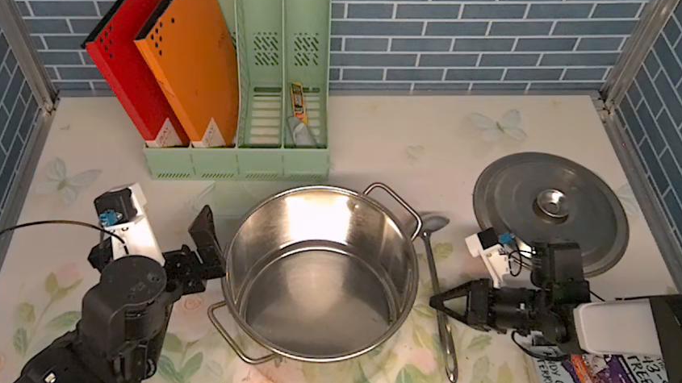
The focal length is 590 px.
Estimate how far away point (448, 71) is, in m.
1.23
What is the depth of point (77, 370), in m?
0.53
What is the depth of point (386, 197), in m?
0.86
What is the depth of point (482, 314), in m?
0.81
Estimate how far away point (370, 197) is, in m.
0.87
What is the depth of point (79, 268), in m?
0.98
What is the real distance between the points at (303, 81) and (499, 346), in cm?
63.4
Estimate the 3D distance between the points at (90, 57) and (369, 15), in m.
0.51
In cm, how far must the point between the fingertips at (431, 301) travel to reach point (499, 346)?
12.1
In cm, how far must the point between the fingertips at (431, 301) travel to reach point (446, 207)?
20.3
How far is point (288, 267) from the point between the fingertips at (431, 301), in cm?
22.5
